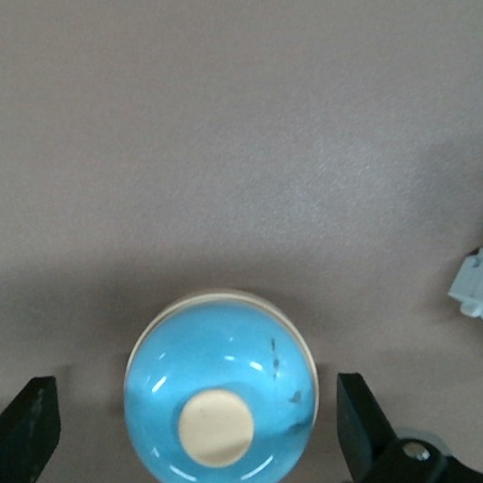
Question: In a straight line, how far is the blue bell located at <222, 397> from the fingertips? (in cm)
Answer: 3.8 cm, roughly.

